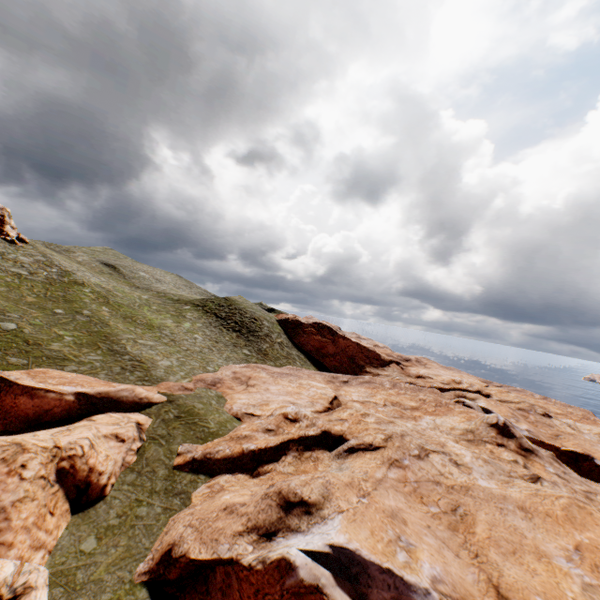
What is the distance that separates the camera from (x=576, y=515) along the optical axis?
744 inches

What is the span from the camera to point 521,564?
15.7 metres

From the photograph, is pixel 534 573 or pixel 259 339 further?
pixel 259 339

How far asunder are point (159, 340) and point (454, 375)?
60514 millimetres

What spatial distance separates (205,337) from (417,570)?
37.7m

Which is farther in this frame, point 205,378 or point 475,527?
point 205,378

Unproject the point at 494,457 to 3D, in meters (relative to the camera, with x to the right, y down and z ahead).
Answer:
(18.80, 15.18, 29.00)

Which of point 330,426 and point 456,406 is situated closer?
point 330,426

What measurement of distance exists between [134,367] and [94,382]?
18.3ft

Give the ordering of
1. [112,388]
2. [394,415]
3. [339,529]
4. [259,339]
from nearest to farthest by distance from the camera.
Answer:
[339,529], [112,388], [394,415], [259,339]

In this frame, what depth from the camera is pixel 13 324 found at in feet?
92.2

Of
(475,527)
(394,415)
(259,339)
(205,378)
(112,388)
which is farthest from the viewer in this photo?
(259,339)

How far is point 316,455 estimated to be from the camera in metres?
23.3

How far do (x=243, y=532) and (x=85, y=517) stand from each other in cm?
885

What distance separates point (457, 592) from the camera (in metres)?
13.2

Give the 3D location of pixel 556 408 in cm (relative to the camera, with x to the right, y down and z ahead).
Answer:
(5507, 2326, 6444)

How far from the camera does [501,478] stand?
78.1ft

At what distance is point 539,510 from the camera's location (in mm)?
19250

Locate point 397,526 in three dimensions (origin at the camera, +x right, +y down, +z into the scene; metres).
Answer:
(4.98, 11.62, 15.39)

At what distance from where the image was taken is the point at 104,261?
72438 millimetres

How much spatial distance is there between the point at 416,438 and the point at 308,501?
48.5 ft

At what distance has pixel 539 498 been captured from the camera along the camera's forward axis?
20250 millimetres

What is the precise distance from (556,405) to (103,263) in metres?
106
